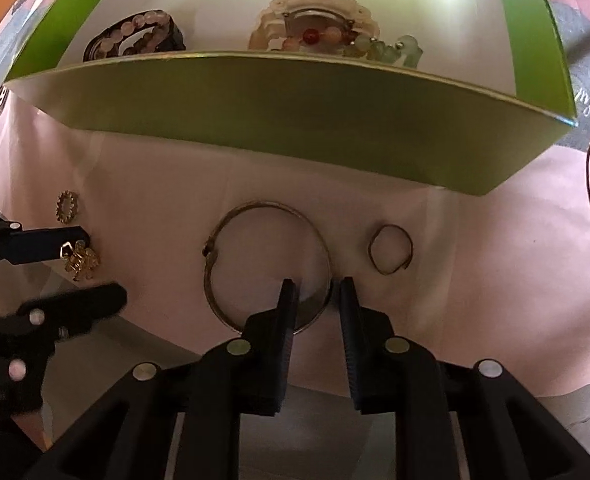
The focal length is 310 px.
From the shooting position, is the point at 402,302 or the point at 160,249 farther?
the point at 160,249

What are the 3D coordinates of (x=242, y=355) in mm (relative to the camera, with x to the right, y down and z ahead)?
(-14, 31, 77)

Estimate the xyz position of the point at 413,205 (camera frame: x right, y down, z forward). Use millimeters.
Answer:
(57, -16, 138)

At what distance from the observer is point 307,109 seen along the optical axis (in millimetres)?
101

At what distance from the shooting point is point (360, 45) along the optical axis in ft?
0.395

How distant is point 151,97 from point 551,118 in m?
0.152

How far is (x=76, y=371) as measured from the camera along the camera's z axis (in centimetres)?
16.0

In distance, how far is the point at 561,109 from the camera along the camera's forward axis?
0.254 ft

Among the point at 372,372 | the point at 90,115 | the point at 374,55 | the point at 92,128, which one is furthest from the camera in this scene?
the point at 92,128

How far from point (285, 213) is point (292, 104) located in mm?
57

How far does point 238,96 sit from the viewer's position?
10.2cm

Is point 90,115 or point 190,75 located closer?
point 190,75

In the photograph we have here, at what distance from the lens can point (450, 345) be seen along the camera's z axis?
0.426ft

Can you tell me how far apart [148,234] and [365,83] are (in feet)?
0.465

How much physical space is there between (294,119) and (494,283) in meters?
0.123

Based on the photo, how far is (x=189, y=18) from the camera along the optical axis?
176 mm

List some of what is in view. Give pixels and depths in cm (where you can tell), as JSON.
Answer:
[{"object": "gold studded ring", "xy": [60, 204]}, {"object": "green box", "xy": [297, 109], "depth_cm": 10.2}, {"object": "gold brooch", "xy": [83, 262], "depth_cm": 16.7}, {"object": "small ring", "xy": [372, 252]}, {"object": "thin metal bangle", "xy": [268, 207]}]

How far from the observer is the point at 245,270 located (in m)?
0.145
